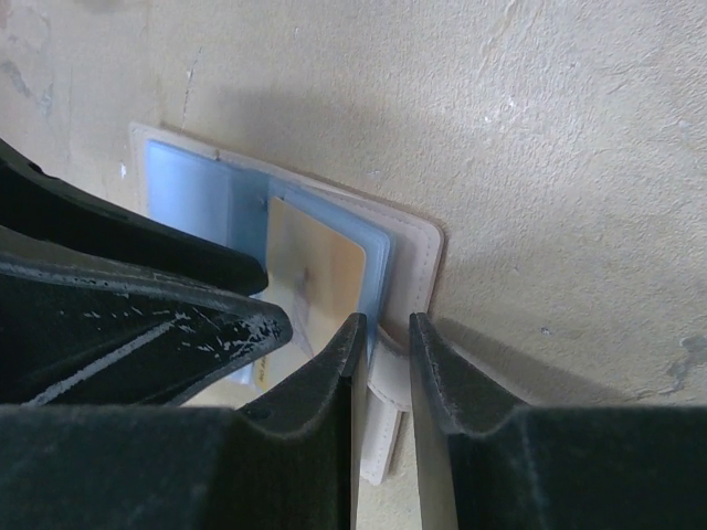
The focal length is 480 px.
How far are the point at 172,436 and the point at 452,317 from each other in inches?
4.80

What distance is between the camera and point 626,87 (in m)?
0.104

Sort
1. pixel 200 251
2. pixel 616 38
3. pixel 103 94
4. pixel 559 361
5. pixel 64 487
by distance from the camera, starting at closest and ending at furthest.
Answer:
pixel 64 487
pixel 616 38
pixel 559 361
pixel 200 251
pixel 103 94

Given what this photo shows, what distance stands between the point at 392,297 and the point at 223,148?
9.6 cm

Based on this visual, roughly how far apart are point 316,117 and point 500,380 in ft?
0.344

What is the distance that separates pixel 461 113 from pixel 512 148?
0.018 meters

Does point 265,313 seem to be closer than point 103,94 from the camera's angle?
Yes

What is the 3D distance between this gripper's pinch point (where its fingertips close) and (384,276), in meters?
0.014

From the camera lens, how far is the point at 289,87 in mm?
170

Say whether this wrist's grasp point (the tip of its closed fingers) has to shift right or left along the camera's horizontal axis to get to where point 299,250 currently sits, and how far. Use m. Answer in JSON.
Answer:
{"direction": "left", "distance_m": 0.030}

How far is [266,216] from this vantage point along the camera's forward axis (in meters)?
0.186

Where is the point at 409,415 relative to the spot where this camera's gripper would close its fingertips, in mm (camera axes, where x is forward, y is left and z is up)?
(17, -9, -35)

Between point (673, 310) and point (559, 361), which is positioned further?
point (559, 361)

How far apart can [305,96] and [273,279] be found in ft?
0.228

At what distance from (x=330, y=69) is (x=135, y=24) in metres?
0.118

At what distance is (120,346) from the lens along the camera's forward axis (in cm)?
13.3

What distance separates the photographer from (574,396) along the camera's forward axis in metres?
0.128

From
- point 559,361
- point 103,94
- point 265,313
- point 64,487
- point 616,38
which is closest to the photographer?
point 64,487

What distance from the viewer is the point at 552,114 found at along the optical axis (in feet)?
0.380

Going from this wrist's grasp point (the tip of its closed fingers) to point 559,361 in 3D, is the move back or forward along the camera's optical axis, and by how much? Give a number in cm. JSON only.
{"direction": "back", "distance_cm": 2.1}

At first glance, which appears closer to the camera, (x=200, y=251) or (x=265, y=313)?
(x=265, y=313)

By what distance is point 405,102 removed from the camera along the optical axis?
14.2 cm

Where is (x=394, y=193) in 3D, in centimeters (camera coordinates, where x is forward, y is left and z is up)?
(15.1, -1.3, 2.2)

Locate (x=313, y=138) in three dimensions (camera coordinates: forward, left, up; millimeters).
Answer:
(168, 14, 44)

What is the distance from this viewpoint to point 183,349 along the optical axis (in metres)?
0.140

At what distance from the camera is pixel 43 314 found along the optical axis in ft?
0.402

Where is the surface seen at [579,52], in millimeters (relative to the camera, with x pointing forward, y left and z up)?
(109, -53, 50)
